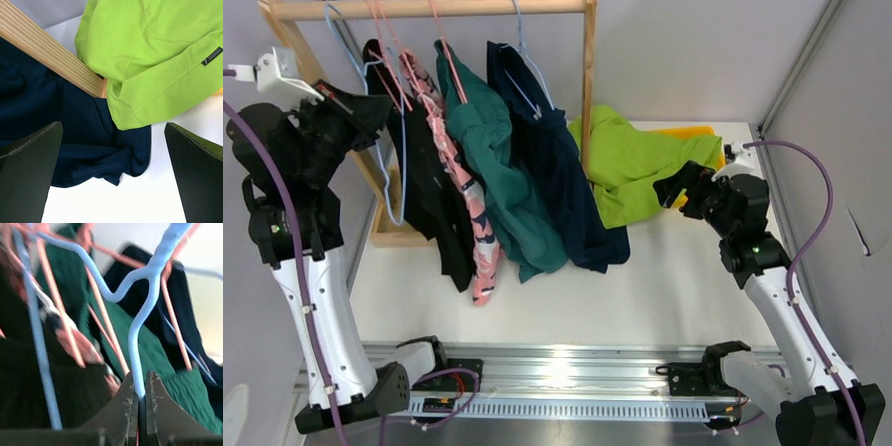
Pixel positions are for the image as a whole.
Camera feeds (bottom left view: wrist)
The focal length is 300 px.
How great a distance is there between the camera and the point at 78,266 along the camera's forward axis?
0.389m

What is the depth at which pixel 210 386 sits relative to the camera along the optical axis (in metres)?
0.379

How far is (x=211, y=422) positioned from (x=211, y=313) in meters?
0.647

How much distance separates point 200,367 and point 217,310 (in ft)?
1.587

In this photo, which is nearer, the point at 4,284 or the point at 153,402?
the point at 153,402

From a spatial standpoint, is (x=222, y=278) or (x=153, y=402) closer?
(x=153, y=402)

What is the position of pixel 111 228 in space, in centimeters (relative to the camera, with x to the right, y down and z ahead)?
(0.1, -21.6, 61.9)

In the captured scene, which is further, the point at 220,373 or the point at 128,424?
the point at 220,373

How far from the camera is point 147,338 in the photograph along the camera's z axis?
414mm

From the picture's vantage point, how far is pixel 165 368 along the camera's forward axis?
1.274 feet

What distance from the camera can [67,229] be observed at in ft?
1.347

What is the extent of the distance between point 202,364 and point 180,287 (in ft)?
0.383

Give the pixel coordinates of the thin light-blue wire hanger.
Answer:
(151,286)

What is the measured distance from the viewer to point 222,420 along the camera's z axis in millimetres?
383

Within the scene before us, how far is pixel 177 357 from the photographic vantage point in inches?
15.98

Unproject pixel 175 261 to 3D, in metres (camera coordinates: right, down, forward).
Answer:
(0.089, -0.100, 0.410)

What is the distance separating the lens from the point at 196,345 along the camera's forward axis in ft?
1.474

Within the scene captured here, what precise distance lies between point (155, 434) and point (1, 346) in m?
0.227
